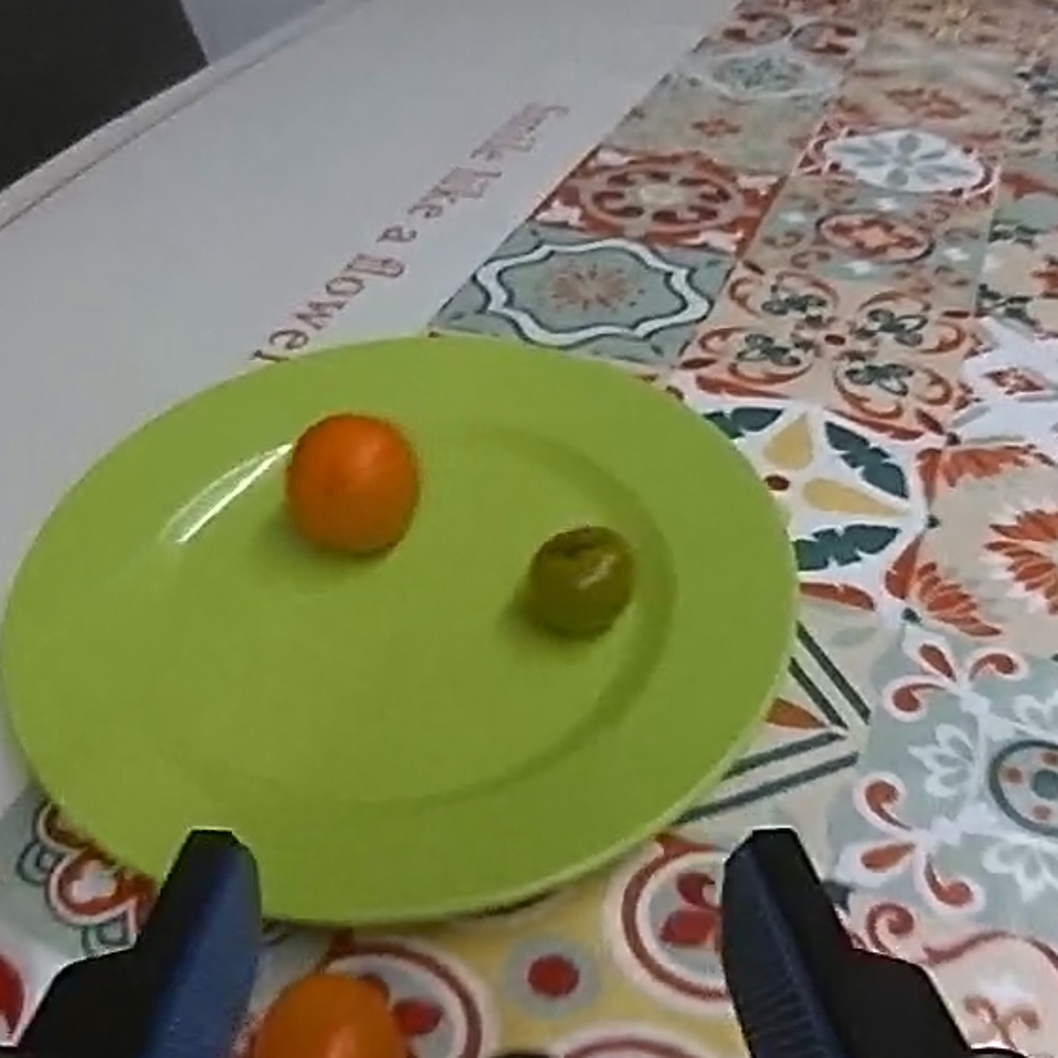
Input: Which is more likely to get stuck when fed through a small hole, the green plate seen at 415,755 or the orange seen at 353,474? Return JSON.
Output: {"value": "the green plate"}
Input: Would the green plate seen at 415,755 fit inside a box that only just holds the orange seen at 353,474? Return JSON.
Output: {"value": "no"}
